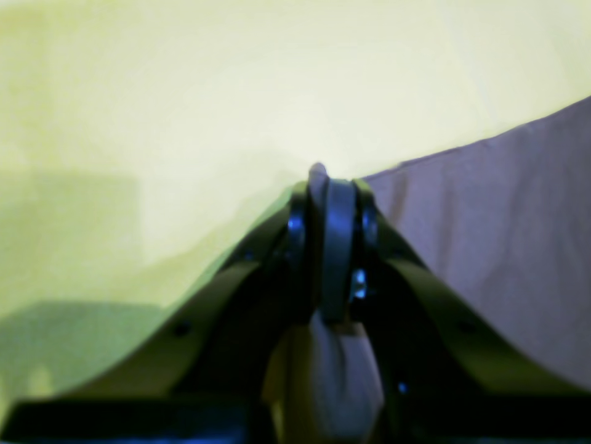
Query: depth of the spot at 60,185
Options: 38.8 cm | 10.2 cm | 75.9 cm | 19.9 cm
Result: 10.2 cm
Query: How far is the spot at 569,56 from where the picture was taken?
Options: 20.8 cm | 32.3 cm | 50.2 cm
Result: 20.8 cm
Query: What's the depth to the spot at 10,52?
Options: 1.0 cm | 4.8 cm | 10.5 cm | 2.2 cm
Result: 10.5 cm
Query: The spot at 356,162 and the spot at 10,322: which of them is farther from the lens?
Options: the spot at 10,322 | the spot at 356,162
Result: the spot at 356,162
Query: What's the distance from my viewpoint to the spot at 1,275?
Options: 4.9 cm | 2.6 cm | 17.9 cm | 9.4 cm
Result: 9.4 cm
